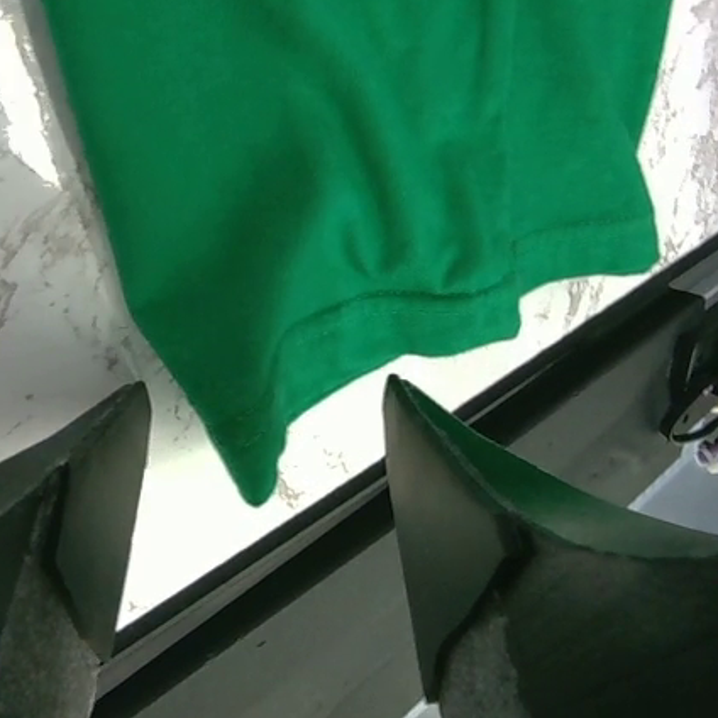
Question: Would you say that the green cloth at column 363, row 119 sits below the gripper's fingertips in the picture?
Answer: no

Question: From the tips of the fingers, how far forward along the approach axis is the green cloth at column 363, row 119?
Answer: ~0.052 metres

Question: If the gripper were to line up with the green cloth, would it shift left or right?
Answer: right

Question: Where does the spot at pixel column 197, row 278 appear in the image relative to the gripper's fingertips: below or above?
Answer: above

